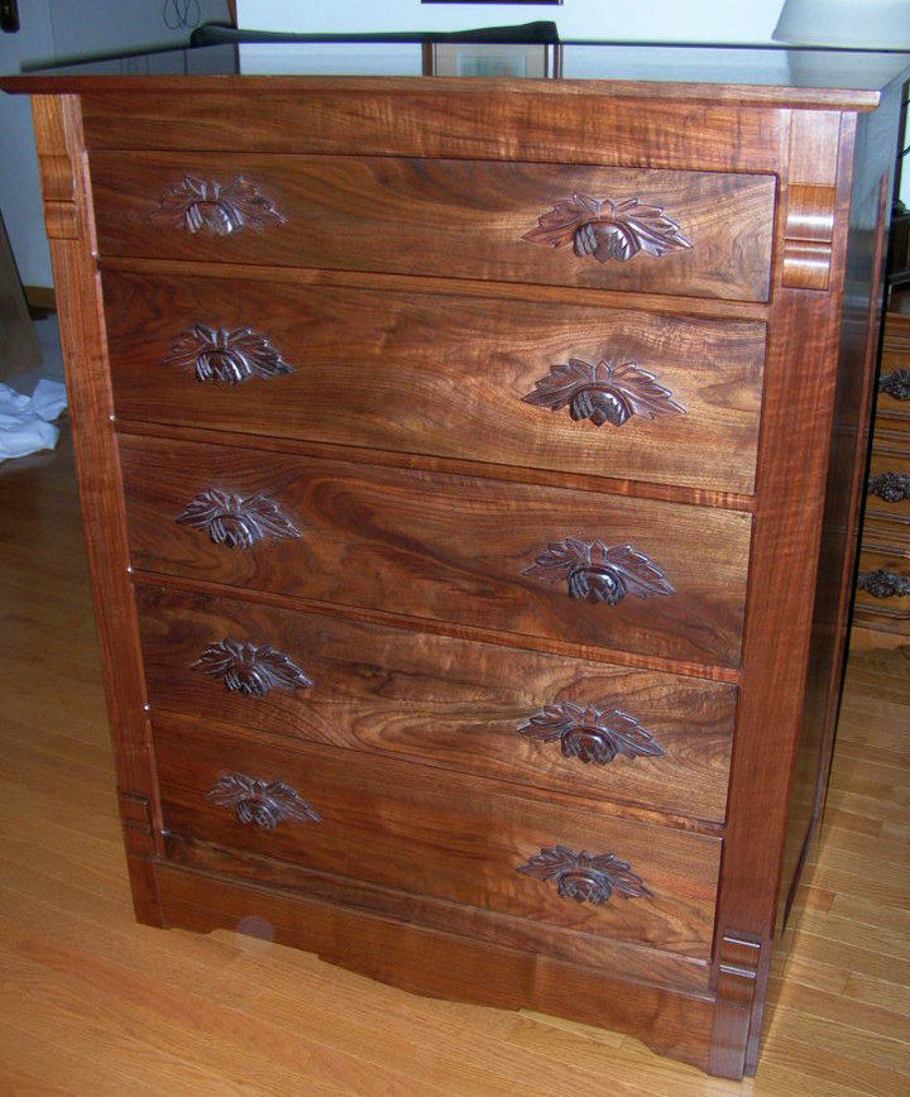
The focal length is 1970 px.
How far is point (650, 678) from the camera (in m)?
2.383
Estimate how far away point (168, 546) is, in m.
2.590
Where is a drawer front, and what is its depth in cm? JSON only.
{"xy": [445, 218], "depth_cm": 227.6}
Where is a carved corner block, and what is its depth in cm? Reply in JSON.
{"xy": [734, 1004], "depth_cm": 249.9}
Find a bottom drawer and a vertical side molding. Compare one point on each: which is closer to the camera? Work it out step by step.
Bottom drawer: pixel (439, 837), depth: about 257.8 cm
Vertical side molding: pixel (770, 571), depth: about 228.5 cm
Compare the depths: 228.5 < 257.8
Closer to the camera: vertical side molding
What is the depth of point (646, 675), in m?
2.383
